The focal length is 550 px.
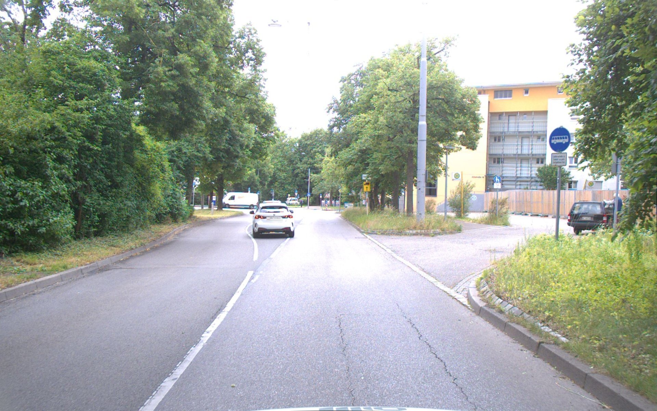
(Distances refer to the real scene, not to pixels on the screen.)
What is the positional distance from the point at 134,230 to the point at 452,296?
14.5 metres

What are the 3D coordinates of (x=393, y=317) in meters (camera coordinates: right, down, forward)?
(0.82, 1.52, 7.69)

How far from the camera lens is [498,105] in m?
70.9

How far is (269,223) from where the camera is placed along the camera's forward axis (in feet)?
76.0

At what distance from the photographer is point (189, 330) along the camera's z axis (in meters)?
6.77

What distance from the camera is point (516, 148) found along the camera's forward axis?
70273 mm

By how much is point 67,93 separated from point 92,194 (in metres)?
2.95

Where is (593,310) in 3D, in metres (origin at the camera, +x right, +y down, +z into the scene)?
(3.11, 1.23, 6.61)

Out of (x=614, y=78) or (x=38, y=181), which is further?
(x=38, y=181)

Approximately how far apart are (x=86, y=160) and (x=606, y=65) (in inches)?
520

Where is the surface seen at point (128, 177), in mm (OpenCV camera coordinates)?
(-6860, -773, 18461)

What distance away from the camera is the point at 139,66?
58.2 ft

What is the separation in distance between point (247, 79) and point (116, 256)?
11.4m

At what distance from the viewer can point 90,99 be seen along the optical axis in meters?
14.9

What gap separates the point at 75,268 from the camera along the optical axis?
1168 centimetres

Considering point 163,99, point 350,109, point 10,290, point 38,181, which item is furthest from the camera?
point 350,109

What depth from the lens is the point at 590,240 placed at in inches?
514

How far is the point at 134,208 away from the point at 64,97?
17.6 feet

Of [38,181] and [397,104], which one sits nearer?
[38,181]

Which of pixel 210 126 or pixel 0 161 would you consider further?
pixel 210 126

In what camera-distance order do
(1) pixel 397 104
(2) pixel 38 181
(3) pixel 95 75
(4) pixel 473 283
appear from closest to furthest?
(4) pixel 473 283 → (2) pixel 38 181 → (3) pixel 95 75 → (1) pixel 397 104

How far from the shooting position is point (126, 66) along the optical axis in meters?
18.7

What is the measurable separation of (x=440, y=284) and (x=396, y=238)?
41.1ft
